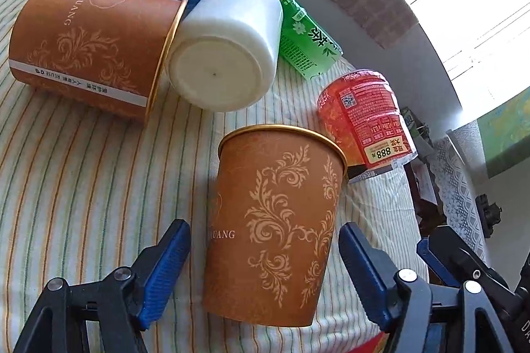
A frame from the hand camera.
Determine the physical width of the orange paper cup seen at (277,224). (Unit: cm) About 5.4 centimeters
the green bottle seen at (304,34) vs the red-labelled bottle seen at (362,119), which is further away The green bottle
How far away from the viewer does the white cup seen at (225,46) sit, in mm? About 121 millimeters
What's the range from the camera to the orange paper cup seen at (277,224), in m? About 0.094 meters
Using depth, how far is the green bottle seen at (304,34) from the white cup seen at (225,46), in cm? About 15.4 centimeters
